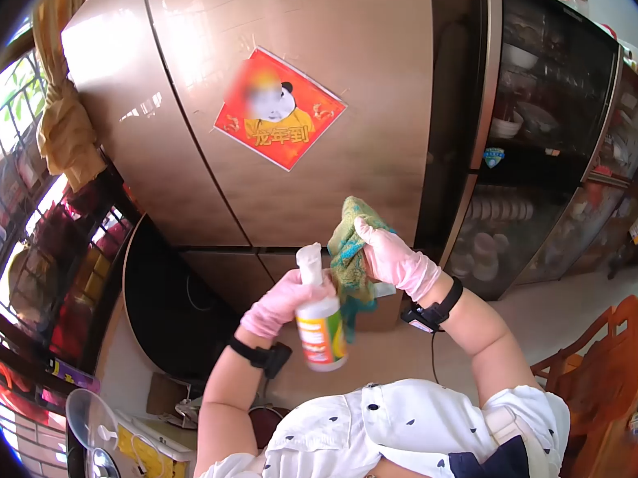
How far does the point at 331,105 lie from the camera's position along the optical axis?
1.371ft

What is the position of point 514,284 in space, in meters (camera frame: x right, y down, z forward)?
(1.234, 0.286, 1.225)

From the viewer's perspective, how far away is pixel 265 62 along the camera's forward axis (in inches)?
14.09

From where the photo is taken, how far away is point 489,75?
407 mm

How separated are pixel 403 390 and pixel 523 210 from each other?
1.04 meters

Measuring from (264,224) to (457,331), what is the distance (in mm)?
573

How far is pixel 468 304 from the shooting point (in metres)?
0.32

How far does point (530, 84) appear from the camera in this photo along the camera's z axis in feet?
2.30

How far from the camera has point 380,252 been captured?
0.35 metres

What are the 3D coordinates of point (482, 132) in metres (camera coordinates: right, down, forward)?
(0.439, -0.296, 0.534)

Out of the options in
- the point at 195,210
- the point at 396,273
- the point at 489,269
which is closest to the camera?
the point at 396,273

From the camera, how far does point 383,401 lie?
0.26 m

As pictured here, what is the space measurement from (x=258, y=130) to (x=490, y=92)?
0.57 metres

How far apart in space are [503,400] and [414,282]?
0.21 meters

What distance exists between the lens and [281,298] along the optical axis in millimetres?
368

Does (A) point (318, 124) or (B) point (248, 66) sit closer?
(B) point (248, 66)

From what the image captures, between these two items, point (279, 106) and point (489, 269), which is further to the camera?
point (489, 269)

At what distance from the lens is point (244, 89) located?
0.40m

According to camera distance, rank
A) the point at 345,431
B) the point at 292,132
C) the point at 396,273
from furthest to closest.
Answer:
the point at 292,132, the point at 396,273, the point at 345,431

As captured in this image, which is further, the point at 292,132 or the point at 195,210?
the point at 195,210

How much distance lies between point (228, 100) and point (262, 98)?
7.5 centimetres

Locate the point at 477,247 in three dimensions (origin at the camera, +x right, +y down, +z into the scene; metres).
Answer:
(0.814, 0.040, 1.109)

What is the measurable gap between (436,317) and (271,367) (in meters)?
0.30
